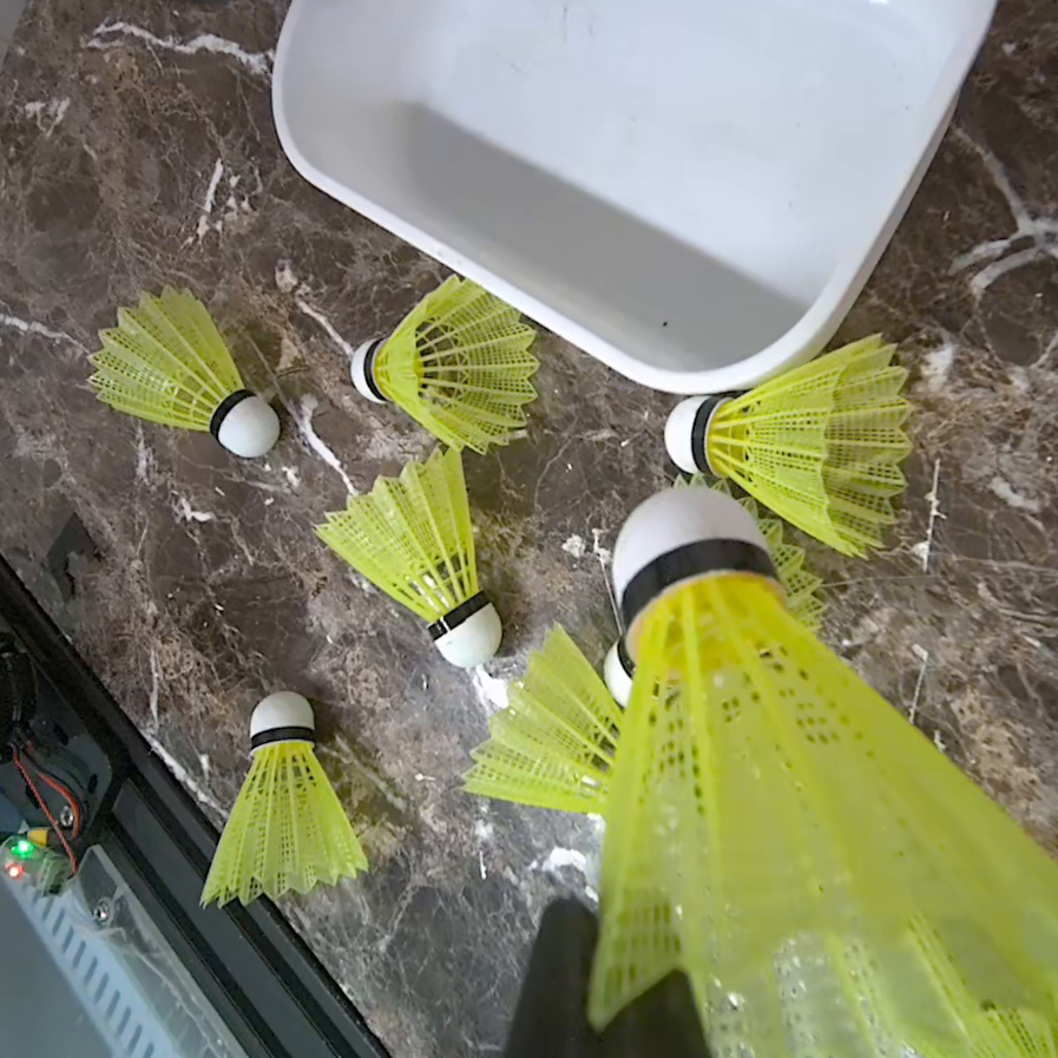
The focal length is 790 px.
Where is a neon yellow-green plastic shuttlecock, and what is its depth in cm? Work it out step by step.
Pixel: (455, 363)
Edges: (399, 327), (528, 405)
Span in pixels = √((528 − 399)² + (405 − 327)²) = 151 px
Actual span ≈ 6.0 cm
Distance = focal length × actual span / span in pixels = 790 × 6.0 / 151 = 31.4 cm
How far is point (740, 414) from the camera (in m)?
0.259
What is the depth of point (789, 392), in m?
0.252
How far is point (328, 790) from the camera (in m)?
0.347
